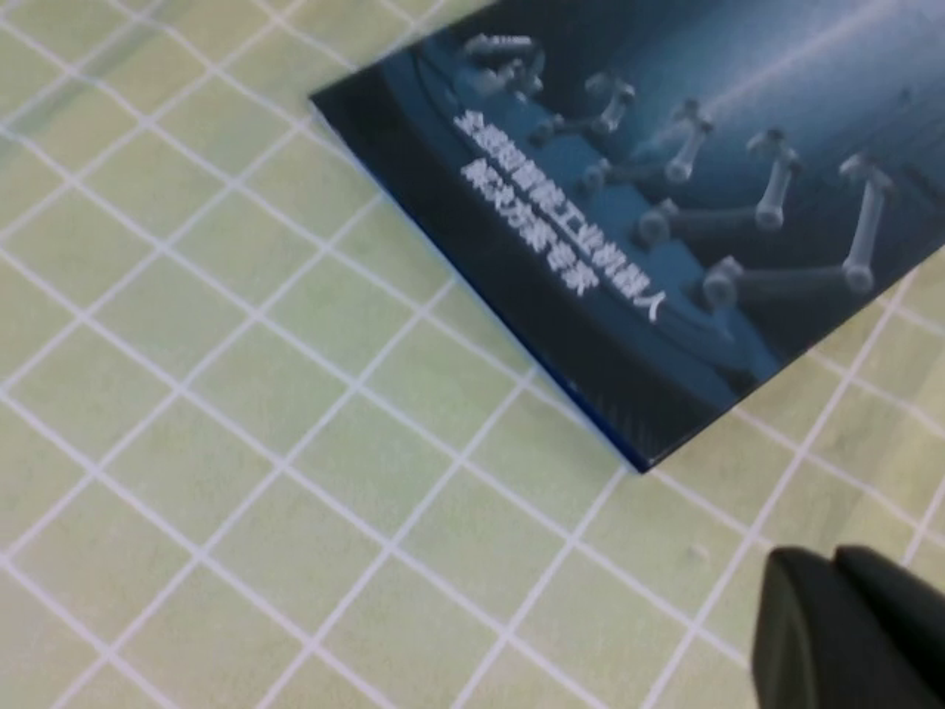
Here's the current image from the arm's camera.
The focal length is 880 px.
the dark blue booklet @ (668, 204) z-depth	37 centimeters
